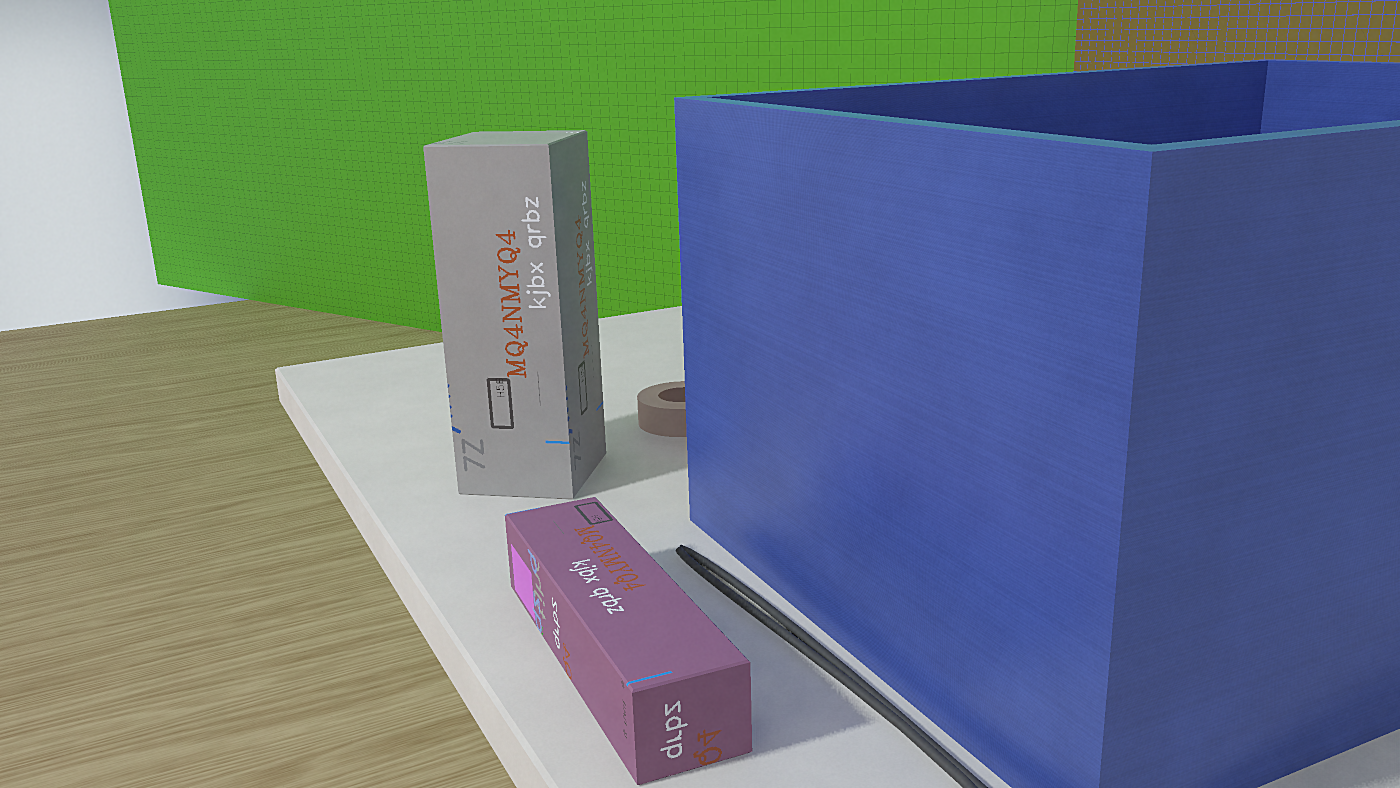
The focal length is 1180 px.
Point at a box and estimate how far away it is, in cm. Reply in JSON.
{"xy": [518, 309], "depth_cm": 63.6}
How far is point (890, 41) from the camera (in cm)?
291.4
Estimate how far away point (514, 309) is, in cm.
63.6
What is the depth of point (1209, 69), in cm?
69.5
